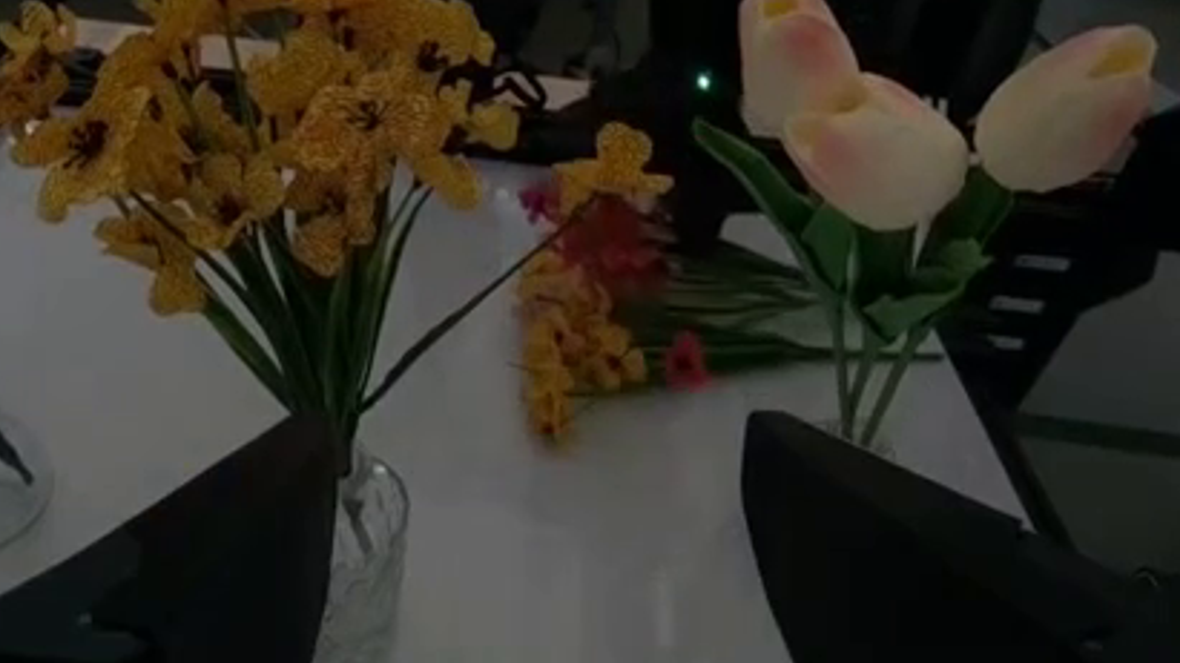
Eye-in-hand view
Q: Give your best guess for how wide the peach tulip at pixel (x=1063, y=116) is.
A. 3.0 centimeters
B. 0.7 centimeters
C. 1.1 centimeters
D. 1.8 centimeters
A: A
